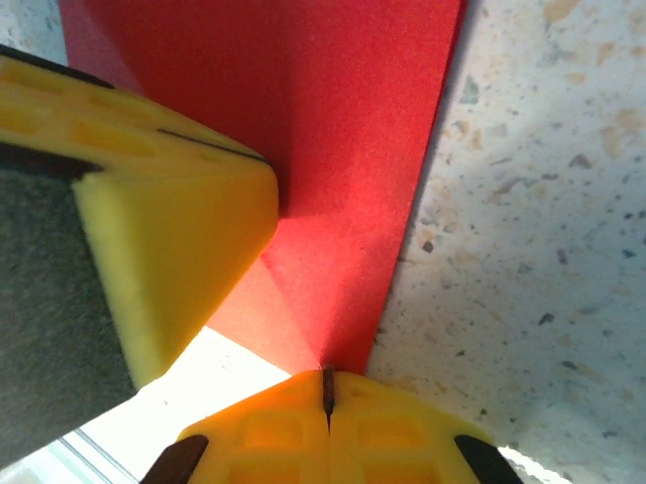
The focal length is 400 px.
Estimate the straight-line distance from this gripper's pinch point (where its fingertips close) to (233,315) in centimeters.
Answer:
3.2

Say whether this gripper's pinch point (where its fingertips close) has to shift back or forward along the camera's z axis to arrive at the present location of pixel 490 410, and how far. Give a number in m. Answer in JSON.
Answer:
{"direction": "back", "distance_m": 0.017}

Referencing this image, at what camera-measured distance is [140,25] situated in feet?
0.272

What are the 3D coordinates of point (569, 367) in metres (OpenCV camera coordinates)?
(0.041, 0.020, 0.065)

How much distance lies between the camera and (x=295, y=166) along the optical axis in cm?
7.5

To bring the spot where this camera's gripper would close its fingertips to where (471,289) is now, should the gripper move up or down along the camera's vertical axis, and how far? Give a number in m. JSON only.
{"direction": "up", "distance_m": 0.027}

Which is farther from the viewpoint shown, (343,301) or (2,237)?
(343,301)

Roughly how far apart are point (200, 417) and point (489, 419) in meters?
0.099

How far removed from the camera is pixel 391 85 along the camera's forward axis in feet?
0.200

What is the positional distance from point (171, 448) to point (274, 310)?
0.039 metres

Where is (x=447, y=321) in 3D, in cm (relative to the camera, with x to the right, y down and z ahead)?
(2.3, 1.4, 7.3)

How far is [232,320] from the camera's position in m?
0.104

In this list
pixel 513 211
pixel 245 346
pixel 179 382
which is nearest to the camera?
pixel 513 211

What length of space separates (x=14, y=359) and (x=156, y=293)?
0.018 m

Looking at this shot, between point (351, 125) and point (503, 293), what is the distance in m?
0.038

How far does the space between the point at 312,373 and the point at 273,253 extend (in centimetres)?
2.8

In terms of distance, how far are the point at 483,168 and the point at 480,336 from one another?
3.0 centimetres

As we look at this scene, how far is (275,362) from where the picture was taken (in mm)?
102

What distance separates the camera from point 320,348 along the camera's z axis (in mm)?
91

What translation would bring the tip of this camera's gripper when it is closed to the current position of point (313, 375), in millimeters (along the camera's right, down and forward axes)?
(-4, -6, -6)

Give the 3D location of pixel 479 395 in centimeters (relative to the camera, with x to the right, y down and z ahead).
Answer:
(3.0, 2.9, 7.6)

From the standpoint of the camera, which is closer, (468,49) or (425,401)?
(468,49)

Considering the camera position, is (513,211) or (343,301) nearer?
(513,211)

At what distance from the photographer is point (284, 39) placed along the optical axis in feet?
0.221

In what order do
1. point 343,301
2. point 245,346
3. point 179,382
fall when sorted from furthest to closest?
point 179,382
point 245,346
point 343,301

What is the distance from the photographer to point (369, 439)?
0.070 metres

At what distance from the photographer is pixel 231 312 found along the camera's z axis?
0.103 m
